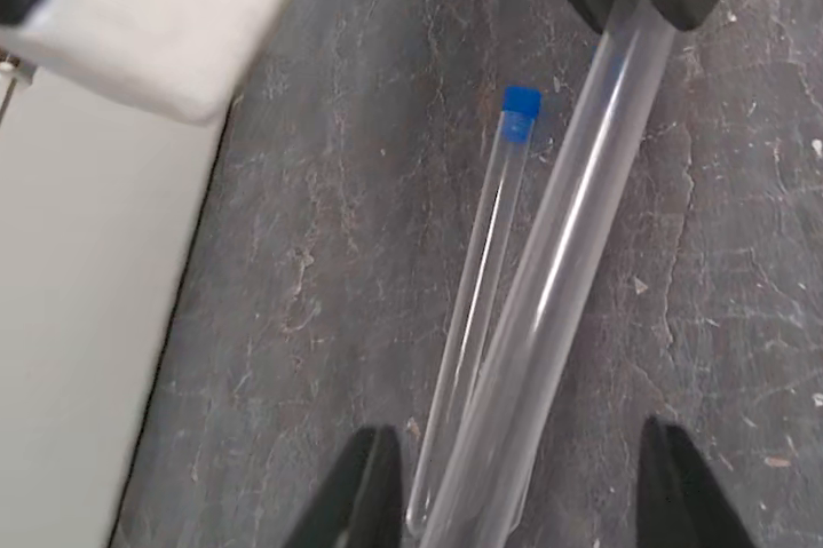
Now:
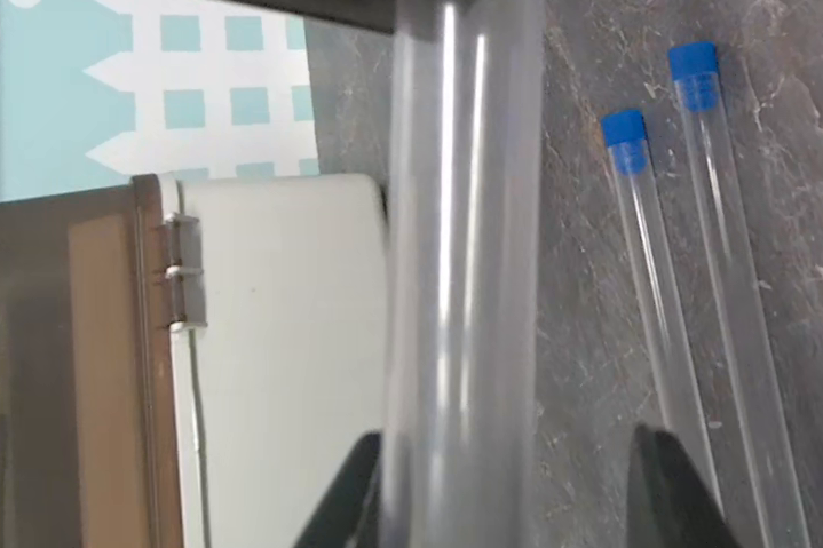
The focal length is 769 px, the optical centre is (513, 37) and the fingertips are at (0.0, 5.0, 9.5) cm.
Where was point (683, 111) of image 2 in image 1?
[578, 114]
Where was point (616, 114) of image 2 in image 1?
[517, 90]
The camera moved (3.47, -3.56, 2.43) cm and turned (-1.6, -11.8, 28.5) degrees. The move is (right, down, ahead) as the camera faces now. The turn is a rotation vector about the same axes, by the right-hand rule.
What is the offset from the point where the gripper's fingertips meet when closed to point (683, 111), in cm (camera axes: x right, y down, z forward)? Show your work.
Match in image 1: (578, 114)
Lens distortion: small
Without the rotation = (578, 114) rotated by (1.6, 11.8, -28.5) degrees = (761, 14)
Shift in y = 14 - 111 = -97 px
Pixels from centre = 14 - 37 = -23 px
Depth = (focal length · move down - pixels from centre · move ahead) / shift = (769 · (-3.56) - (-23) · 2.43) / (-97) = (-2737.64 - (-55.89)) / (-97) = -2681.75 / (-97) = 27.6 cm
Right of the camera ≈ 6.1 cm
Down from the camera ≈ 2.5 cm
Offset = (right, down, depth) - fingertips = (6.1, 2.5, 27.6) - (0.0, 5.0, 9.5) = (6.1, -2.5, 18.1) cm
Would the fingertips close on that exact spot? no
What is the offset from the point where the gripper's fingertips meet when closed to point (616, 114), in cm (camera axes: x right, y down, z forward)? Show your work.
Match in image 1: (517, 90)
Lens distortion: small
Without the rotation = (517, 90) rotated by (1.6, 11.8, -28.5) degrees = (692, 22)
Shift in y = 22 - 114 = -92 px
Pixels from centre = 22 - 37 = -15 px
Depth = (focal length · move down - pixels from centre · move ahead) / shift = (769 · (-3.56) - (-15) · 2.43) / (-92) = (-2737.64 - (-36.45)) / (-92) = -2701.19 / (-92) = 29.4 cm
Right of the camera = (x - centre x) · depth / focal length = (616 - 513) · 29.4 / 769 = 3.9 cm
Down from the camera = (y - centre y) · depth / focal length = (114 - 37) · 29.4 / 769 = 2.9 cm
Offset = (right, down, depth) - fingertips = (3.9, 2.9, 29.4) - (0.0, 5.0, 9.5) = (3.9, -2.1, 19.9) cm
Would the fingertips close on that exact spot? no
